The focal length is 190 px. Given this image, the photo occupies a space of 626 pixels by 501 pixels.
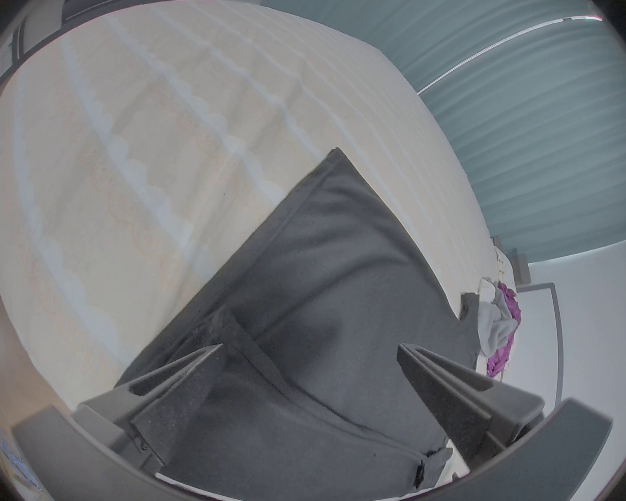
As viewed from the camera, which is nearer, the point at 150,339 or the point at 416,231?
the point at 150,339

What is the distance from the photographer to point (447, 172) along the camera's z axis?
21.69 inches

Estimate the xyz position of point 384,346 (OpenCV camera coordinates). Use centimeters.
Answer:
(7.6, 10.0, 17.6)

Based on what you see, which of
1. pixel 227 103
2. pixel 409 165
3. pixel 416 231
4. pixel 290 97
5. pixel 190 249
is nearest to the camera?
pixel 190 249

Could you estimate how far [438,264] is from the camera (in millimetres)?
304

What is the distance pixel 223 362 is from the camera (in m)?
0.091

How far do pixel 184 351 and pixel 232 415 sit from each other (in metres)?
0.053

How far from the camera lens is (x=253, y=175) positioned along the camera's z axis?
0.466 feet

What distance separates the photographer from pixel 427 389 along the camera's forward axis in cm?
6.0

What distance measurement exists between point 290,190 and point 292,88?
0.158 meters

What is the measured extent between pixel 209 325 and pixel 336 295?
0.327ft

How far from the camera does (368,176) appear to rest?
0.759 feet

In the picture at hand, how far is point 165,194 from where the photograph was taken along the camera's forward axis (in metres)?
0.102

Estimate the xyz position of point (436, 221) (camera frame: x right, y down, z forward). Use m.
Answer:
(0.255, -0.061, 0.344)

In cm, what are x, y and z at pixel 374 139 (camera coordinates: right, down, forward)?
(10.1, -18.1, 27.3)

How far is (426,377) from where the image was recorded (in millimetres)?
62

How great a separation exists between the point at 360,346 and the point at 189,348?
13.9cm

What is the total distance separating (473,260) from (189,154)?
74.0 centimetres

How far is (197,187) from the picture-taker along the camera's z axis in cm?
11.5

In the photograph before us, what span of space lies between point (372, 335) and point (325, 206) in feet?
0.431

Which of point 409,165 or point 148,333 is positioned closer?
point 148,333

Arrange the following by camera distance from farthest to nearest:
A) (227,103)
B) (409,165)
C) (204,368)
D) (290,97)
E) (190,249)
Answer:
(409,165) → (290,97) → (227,103) → (190,249) → (204,368)

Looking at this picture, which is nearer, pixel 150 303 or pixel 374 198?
pixel 150 303
